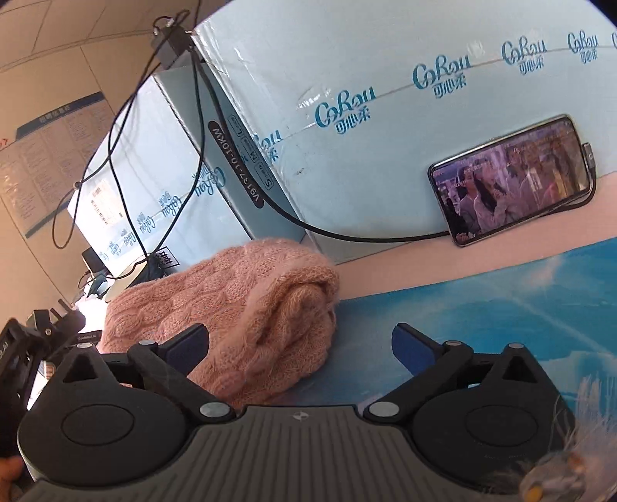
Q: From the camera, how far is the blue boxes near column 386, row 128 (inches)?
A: ~8.3 in
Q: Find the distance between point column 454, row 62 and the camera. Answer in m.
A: ~0.166 m
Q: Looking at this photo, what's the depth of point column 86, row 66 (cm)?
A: ~152.8 cm
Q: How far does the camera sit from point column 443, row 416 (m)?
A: ~0.050 m
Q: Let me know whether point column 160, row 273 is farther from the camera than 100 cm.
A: no
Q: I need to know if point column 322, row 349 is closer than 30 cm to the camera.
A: yes
